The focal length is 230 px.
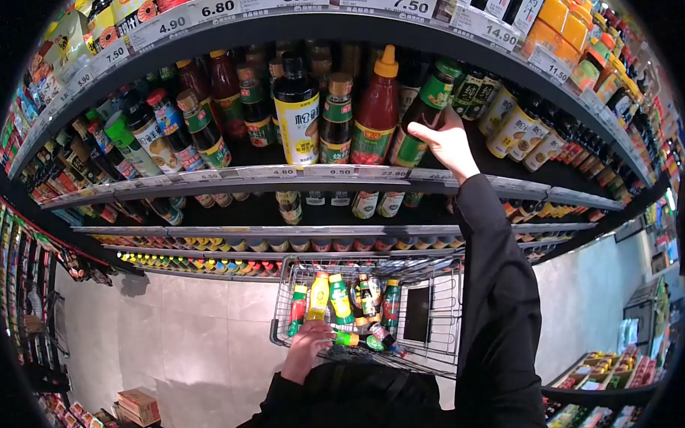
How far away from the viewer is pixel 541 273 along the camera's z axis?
1389 millimetres

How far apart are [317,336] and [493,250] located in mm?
377

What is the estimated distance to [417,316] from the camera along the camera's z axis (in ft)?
2.652

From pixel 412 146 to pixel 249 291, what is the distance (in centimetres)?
141.1

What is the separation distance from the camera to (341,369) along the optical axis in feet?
1.654

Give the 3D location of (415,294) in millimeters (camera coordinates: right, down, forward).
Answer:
(295, 322, 855)

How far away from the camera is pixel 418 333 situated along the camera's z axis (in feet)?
2.555

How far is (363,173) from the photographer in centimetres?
42.2

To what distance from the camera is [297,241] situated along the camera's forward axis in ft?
2.985

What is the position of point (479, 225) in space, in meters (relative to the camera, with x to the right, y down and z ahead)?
(0.202, 0.015, 0.295)

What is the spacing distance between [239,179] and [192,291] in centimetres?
139.3

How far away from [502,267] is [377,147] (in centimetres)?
27.2

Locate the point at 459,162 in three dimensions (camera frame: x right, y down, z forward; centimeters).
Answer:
(17.5, -7.9, 31.0)

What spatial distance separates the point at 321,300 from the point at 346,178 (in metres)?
0.670

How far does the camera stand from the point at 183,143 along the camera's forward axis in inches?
12.85

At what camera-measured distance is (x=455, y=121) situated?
0.994 ft

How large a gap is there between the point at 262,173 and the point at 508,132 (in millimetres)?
542

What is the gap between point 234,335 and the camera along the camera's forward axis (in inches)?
48.76
